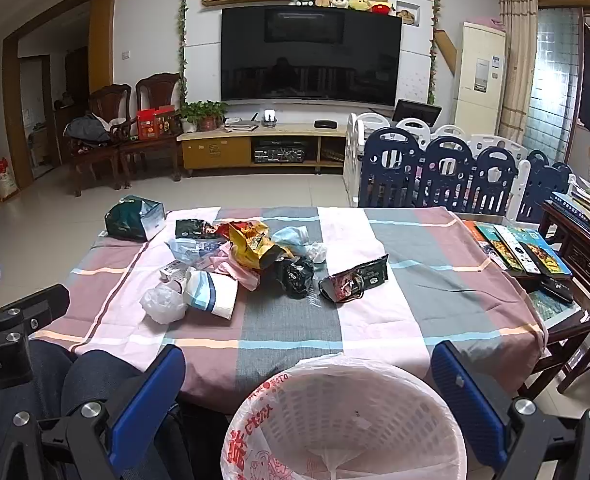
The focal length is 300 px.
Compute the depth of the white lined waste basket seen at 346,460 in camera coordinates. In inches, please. Roughly 16.0 in
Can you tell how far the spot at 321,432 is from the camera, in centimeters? Roughly 41.0 cm
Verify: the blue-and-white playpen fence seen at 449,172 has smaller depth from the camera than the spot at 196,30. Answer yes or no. Yes
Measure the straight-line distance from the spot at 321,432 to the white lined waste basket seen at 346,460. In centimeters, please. Roughly 8.1 cm
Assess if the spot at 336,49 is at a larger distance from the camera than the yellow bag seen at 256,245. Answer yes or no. Yes
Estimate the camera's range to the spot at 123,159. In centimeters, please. Roughly 242.9 cm
